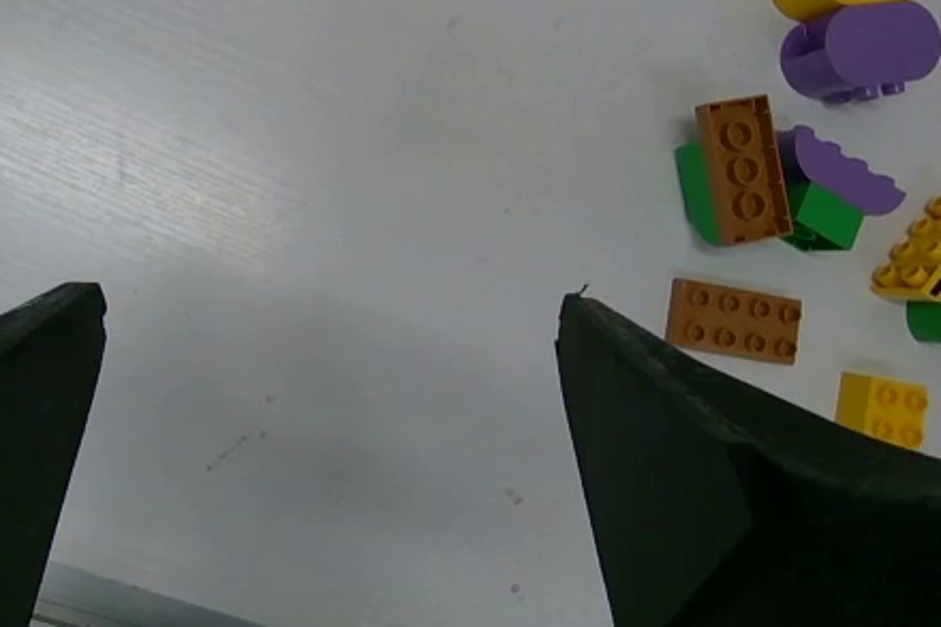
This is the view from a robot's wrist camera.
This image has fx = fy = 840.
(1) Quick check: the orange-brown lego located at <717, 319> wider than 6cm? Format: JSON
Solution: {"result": false}
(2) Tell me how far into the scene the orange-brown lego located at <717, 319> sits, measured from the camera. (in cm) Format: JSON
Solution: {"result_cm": 38.7}
